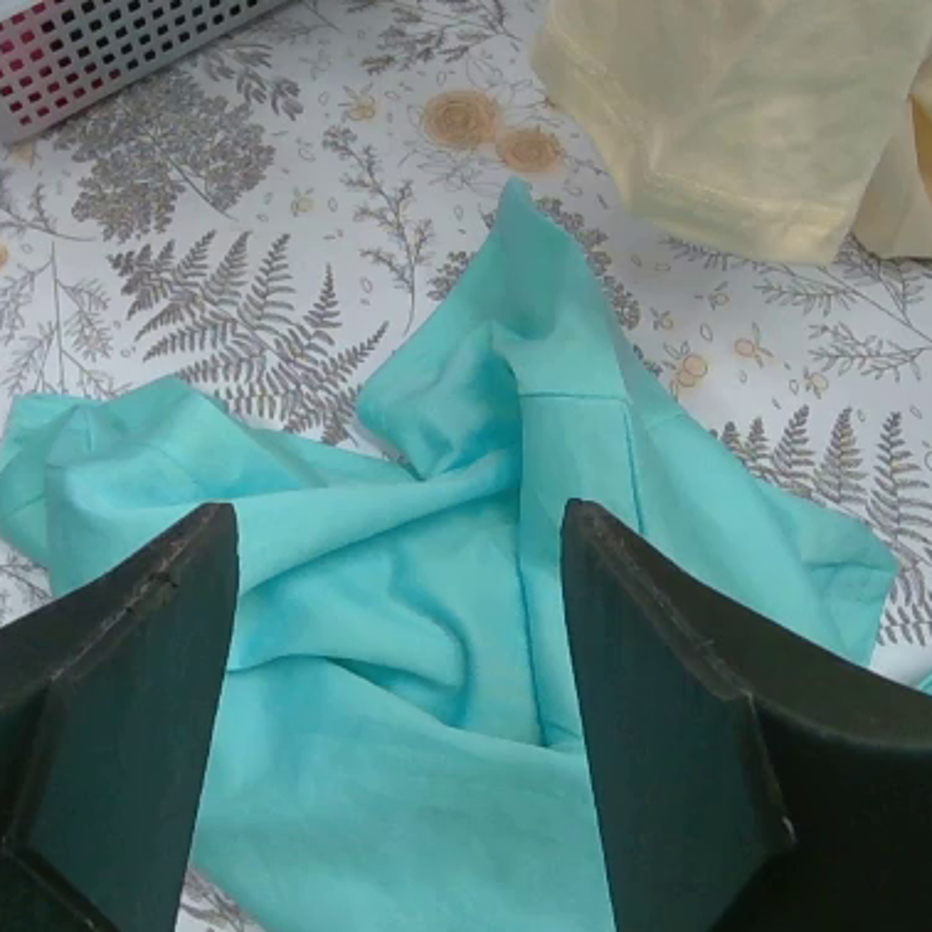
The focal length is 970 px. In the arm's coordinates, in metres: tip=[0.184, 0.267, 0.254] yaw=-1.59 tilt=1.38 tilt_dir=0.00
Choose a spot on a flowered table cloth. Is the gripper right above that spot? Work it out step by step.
Flowered table cloth: at (245, 228)
Going straight down, the gripper lands at: (455, 737)
Offset right in the image ≈ -0.101 m
Offset up in the image ≈ 0.250 m
Image right, in the arm's axes = (cos(yaw), sin(yaw)) = (cos(-1.59), sin(-1.59)) = (-0.019, -1.000)
Image up, in the arm's axes = (-sin(yaw), cos(yaw)) = (1.000, -0.019)
Move = offset right * image right + offset up * image up = -0.101 * (-0.019, -1.000) + 0.250 * (1.000, -0.019) = (0.252, 0.096) m
Goal = tip + move = (0.184, 0.267) + (0.252, 0.096) = (0.436, 0.363) m
Length of the move = sqrt(0.252^2 + 0.096^2) = 0.270 m
Lined up (within 0.02 m)? 0.270 >= 0.02, so no
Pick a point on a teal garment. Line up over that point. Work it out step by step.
Teal garment: at (398, 809)
Going straight down, the gripper lands at: (455, 737)
Offset right in the image ≈ -0.020 m
Offset up in the image ≈ -0.020 m
Image right, in the arm's axes = (cos(yaw), sin(yaw)) = (cos(-1.59), sin(-1.59)) = (-0.019, -1.000)
Image up, in the arm's axes = (-sin(yaw), cos(yaw)) = (1.000, -0.019)
Move = offset right * image right + offset up * image up = -0.020 * (-0.019, -1.000) + (-0.020) * (1.000, -0.019) = (-0.020, 0.020) m
Goal = tip + move = (0.184, 0.267) + (-0.020, 0.020) = (0.164, 0.287) m
Length of the move = sqrt((-0.020)^2 + 0.020^2) = 0.028 m
Lined up already (within 0.02 m)? 0.028 >= 0.02, so no
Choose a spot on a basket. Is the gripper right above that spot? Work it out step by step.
Basket: at (92, 25)
Going straight down, the gripper lands at: (455, 737)
Offset right in the image ≈ -0.164 m
Offset up in the image ≈ 0.321 m
Image right, in the arm's axes = (cos(yaw), sin(yaw)) = (cos(-1.59), sin(-1.59)) = (-0.019, -1.000)
Image up, in the arm's axes = (-sin(yaw), cos(yaw)) = (1.000, -0.019)
Move = offset right * image right + offset up * image up = -0.164 * (-0.019, -1.000) + 0.321 * (1.000, -0.019) = (0.324, 0.158) m
Goal = tip + move = (0.184, 0.267) + (0.324, 0.158) = (0.508, 0.425) m
Length of the move = sqrt(0.324^2 + 0.158^2) = 0.360 m
Lined up (within 0.02 m)? 0.360 >= 0.02, so no
